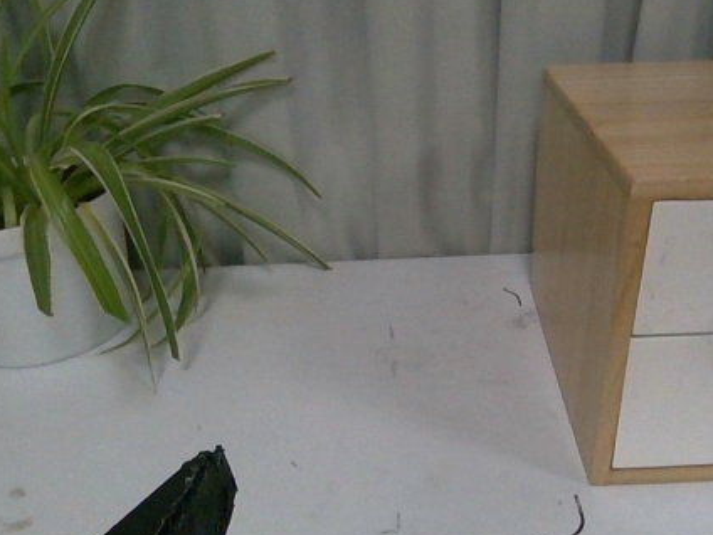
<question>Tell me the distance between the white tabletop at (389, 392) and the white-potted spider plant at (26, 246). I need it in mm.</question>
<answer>265 millimetres</answer>
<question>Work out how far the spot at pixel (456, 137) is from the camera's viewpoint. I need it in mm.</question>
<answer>631 millimetres</answer>
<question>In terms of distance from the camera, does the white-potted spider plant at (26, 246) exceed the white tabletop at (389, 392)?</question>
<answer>nope</answer>
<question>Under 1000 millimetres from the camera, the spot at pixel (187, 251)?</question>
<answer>yep</answer>
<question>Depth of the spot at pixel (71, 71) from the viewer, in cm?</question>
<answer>61.1 centimetres</answer>
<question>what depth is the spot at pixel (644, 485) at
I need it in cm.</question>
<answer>40.7 centimetres</answer>
